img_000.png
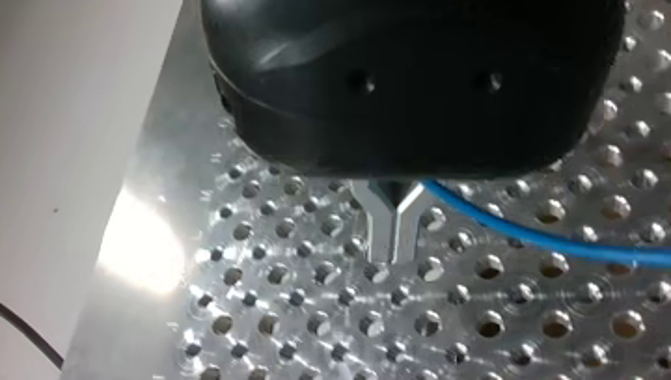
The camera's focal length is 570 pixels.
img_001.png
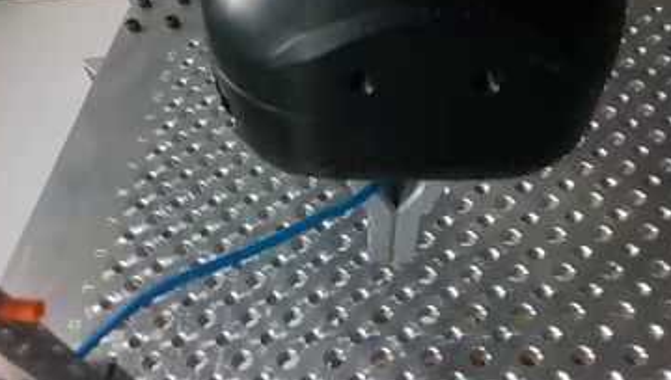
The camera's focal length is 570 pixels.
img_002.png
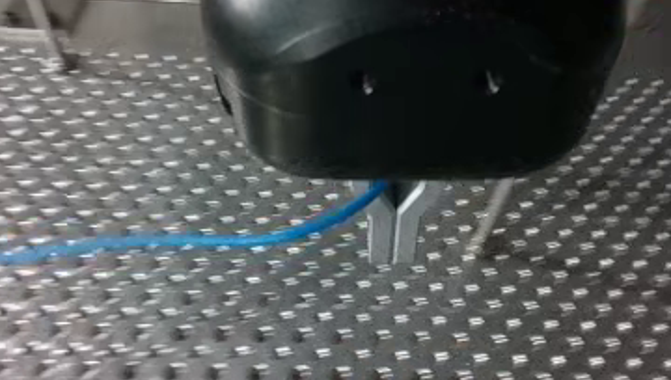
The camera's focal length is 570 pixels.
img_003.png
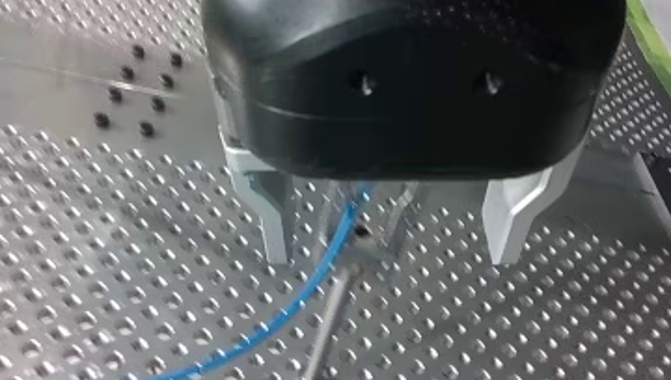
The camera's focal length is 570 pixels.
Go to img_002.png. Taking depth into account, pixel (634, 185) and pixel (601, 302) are 0.095 m apart.
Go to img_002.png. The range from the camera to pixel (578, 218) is 0.343 m.
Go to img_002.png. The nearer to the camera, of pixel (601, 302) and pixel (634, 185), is pixel (601, 302).
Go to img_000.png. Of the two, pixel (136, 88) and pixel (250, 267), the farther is pixel (136, 88).
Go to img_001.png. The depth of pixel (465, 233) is 0.271 m.
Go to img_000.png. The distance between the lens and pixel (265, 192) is 0.244 m.
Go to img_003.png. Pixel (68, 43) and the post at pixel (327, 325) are 0.342 m apart.
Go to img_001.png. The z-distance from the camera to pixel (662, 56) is 0.330 m.
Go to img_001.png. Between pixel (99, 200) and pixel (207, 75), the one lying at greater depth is pixel (207, 75).
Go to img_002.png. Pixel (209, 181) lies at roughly 0.350 m from the camera.
